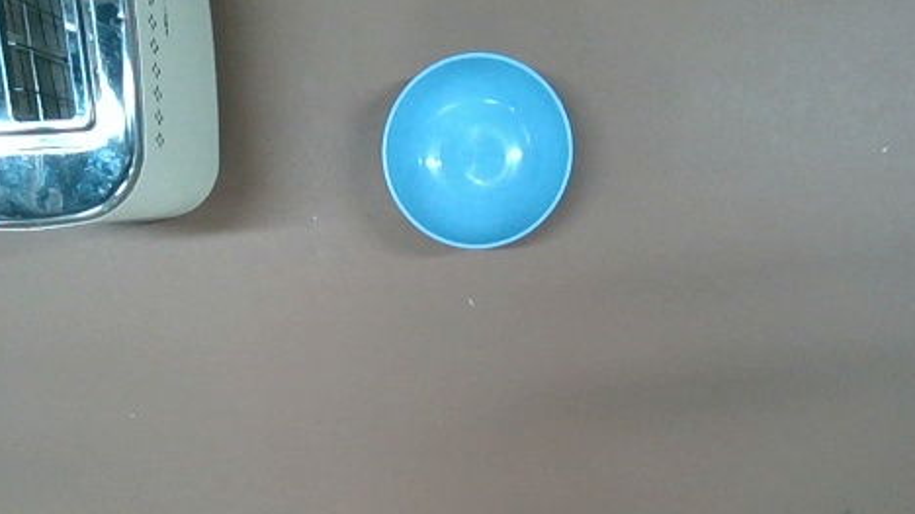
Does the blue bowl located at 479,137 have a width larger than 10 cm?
Yes.

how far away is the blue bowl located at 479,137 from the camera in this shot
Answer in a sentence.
The blue bowl located at 479,137 appears at a camera distance of 566 mm.

